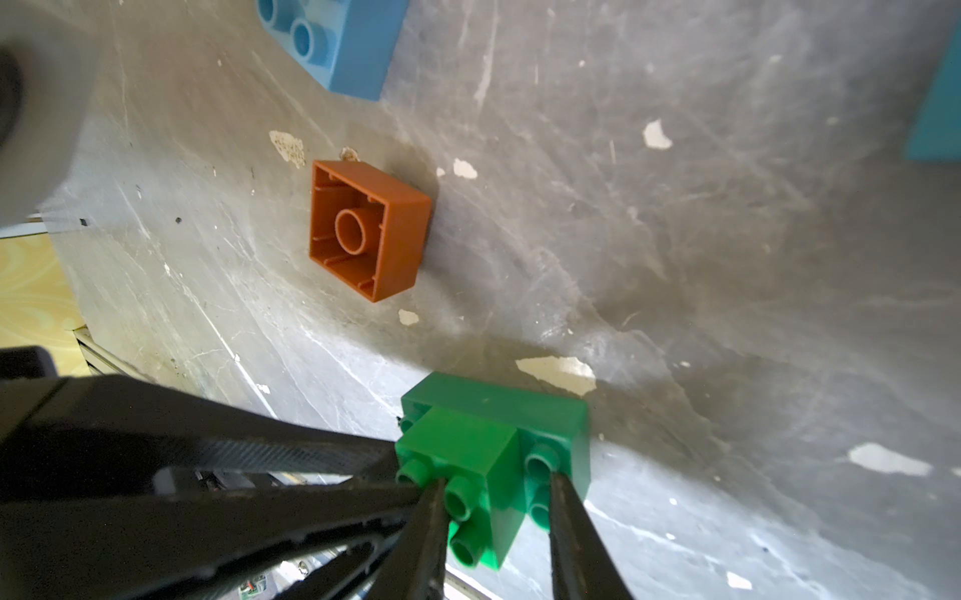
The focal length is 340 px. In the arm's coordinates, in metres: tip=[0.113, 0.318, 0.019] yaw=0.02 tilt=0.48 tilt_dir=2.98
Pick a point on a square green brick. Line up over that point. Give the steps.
Square green brick: at (457, 441)
Going straight down, the gripper lands at: (493, 494)
Error right in the image ≈ -0.010 m
Error up in the image ≈ 0.016 m
Image right, in the arm's axes = (cos(yaw), sin(yaw)) = (cos(0.02), sin(0.02)) = (1.000, 0.020)
Image up, in the arm's axes = (-sin(yaw), cos(yaw)) = (-0.020, 1.000)
Move = error right * image right + error up * image up = -0.010 * (1.000, 0.020) + 0.016 * (-0.020, 1.000) = (-0.010, 0.016) m
Target = tip + move = (0.113, 0.318) + (-0.010, 0.016) = (0.103, 0.334) m
Distance to move = sqrt((-0.010)^2 + 0.016^2) = 0.019 m
Lined up before the move (within 0.02 m)? 0.019 < 0.02, so yes
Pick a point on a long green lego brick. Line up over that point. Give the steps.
Long green lego brick: at (551, 410)
Going straight down, the gripper lands at: (493, 494)
Error right in the image ≈ 0.010 m
Error up in the image ≈ 0.021 m
Image right, in the arm's axes = (cos(yaw), sin(yaw)) = (cos(0.02), sin(0.02)) = (1.000, 0.020)
Image up, in the arm's axes = (-sin(yaw), cos(yaw)) = (-0.020, 1.000)
Move = error right * image right + error up * image up = 0.010 * (1.000, 0.020) + 0.021 * (-0.020, 1.000) = (0.010, 0.021) m
Target = tip + move = (0.113, 0.318) + (0.010, 0.021) = (0.123, 0.339) m
Distance to move = sqrt(0.010^2 + 0.021^2) = 0.023 m
Lined up before the move (within 0.02 m)? 0.023 >= 0.02, so no
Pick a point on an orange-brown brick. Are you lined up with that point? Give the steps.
Orange-brown brick: at (367, 229)
Going straight down, the gripper lands at: (493, 494)
Error right in the image ≈ -0.046 m
Error up in the image ≈ 0.064 m
Image right, in the arm's axes = (cos(yaw), sin(yaw)) = (cos(0.02), sin(0.02)) = (1.000, 0.020)
Image up, in the arm's axes = (-sin(yaw), cos(yaw)) = (-0.020, 1.000)
Move = error right * image right + error up * image up = -0.046 * (1.000, 0.020) + 0.064 * (-0.020, 1.000) = (-0.047, 0.063) m
Target = tip + move = (0.113, 0.318) + (-0.047, 0.063) = (0.066, 0.381) m
Distance to move = sqrt((-0.047)^2 + 0.063^2) = 0.079 m
Lined up (within 0.02 m)? 0.079 >= 0.02, so no
